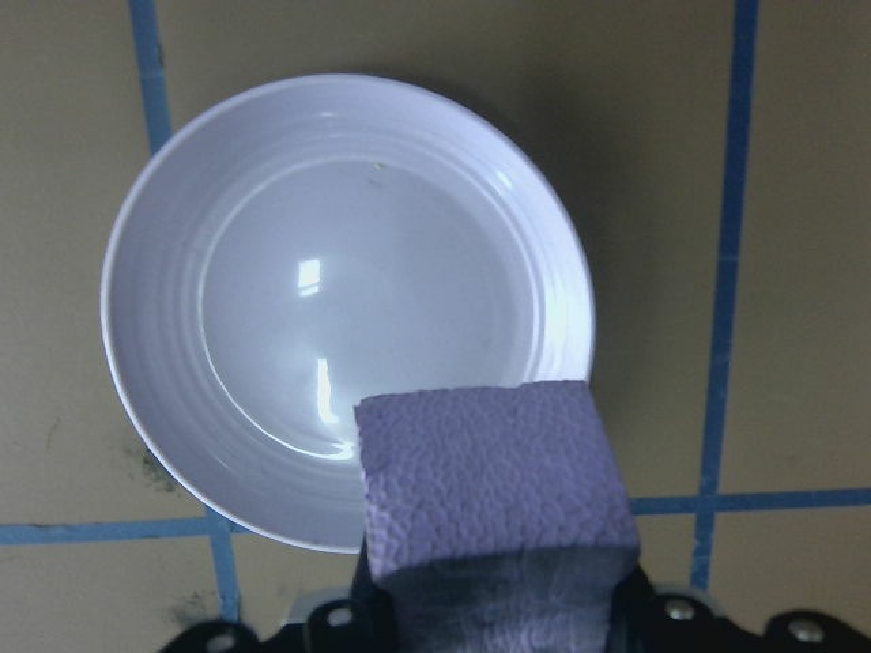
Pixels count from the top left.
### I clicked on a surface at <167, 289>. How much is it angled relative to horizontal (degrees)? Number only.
30

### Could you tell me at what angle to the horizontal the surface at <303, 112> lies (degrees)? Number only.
41

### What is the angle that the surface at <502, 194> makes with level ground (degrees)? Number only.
36

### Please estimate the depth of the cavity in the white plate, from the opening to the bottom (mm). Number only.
22

